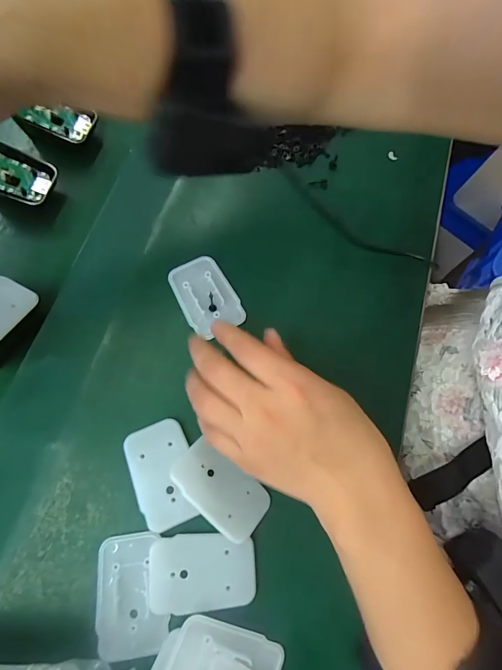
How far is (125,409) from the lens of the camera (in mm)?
272

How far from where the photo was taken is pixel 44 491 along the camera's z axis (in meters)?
0.248

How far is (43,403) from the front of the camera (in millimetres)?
260

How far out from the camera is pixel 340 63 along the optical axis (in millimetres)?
200

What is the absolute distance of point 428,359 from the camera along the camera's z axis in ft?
1.083

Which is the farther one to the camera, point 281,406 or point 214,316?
point 214,316

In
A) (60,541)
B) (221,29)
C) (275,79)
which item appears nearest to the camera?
(221,29)

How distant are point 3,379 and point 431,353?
36.4 centimetres

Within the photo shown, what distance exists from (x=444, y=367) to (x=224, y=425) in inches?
8.46

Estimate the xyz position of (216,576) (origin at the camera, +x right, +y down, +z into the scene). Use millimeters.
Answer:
(-23, 160, 236)

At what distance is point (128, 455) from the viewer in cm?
25.3

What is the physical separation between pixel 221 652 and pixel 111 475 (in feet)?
0.425

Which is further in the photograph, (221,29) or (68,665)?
(68,665)

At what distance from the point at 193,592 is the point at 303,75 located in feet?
1.067

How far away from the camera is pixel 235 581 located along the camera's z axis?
23.6 cm

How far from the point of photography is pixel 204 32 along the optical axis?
176mm

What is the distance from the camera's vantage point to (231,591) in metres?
0.233

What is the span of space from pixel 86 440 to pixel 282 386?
0.159 m

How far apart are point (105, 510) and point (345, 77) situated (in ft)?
1.034

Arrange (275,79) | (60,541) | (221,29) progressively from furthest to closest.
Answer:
(60,541) > (275,79) > (221,29)

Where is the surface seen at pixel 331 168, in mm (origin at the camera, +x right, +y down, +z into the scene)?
(80, -164, 351)

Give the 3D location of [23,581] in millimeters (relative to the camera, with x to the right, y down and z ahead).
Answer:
(-147, 159, 230)

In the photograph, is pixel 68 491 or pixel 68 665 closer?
pixel 68 665
